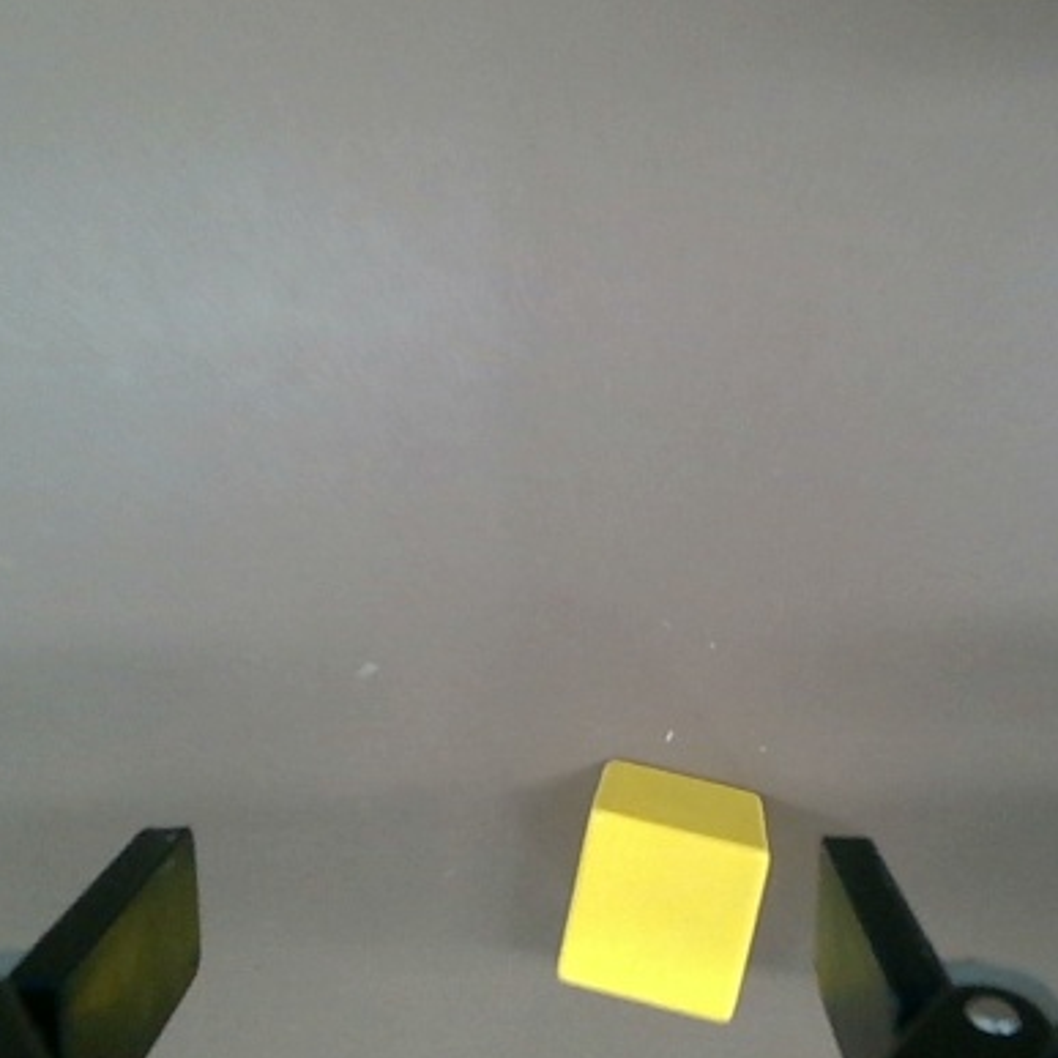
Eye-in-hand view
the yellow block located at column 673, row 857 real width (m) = 0.05
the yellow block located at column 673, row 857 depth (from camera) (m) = 0.28
